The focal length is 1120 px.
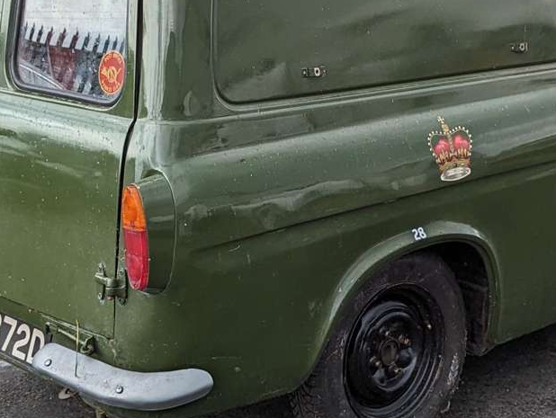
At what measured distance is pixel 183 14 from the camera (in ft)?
10.7

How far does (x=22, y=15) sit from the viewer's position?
3.78m

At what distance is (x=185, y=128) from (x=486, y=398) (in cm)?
186

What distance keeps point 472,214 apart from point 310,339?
0.78 meters

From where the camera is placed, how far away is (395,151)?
3.64 meters

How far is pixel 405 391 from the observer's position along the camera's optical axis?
4.03 metres

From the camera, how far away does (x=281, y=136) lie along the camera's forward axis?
3434mm

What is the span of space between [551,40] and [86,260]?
1.99m

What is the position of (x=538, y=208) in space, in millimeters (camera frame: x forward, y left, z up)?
(4109, -964, 3)

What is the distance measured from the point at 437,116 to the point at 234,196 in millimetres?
915

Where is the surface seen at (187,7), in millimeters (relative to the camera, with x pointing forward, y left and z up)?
(3266, 263, 588)

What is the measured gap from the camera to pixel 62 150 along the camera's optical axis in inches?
137

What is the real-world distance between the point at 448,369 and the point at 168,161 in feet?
4.84

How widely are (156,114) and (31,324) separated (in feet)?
2.89

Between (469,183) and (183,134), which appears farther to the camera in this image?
(469,183)

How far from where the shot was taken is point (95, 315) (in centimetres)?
340

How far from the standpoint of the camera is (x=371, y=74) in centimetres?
371

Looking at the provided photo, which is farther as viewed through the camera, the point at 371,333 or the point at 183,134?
the point at 371,333

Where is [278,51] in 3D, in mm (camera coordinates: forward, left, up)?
(3469, -2, 489)

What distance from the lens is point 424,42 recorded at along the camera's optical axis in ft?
12.6
